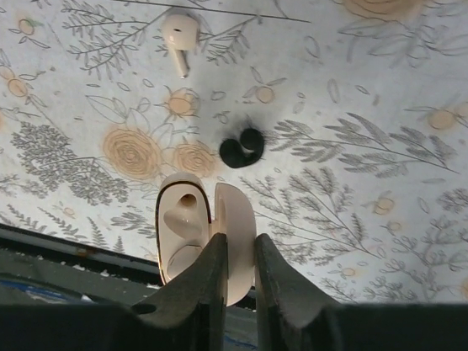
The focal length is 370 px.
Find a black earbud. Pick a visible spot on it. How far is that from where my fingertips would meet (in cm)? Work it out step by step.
Where the fingertips would meet: at (241, 241), depth ≈ 14.9 cm
Black earbud: at (236, 156), depth ≈ 21.0 cm
Ahead = object depth - fingertip depth = 21.0 - 14.9 = 6.1 cm
Right of the fingertips ≈ -0.3 cm
Down from the fingertips ≈ -4.1 cm
Distance = sqrt(ahead^2 + right^2 + down^2) = sqrt(6.1^2 + (-0.3)^2 + (-4.1)^2) = 7.4 cm
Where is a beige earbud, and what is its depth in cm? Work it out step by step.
Location: (178, 29)
Opposite edges: (175, 64), (182, 15)
Apparent size = sqrt((182 - 175)^2 + (64 - 15)^2) = 49 px
True size ≈ 2.4 cm
Depth = focal length * true size / apparent size = 370 * 2.4 / 49 = 18.1 cm
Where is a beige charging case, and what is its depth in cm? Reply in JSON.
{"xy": [186, 226], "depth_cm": 15.3}
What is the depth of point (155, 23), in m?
0.178
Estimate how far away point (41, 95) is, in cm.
21.9
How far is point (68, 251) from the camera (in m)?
0.329
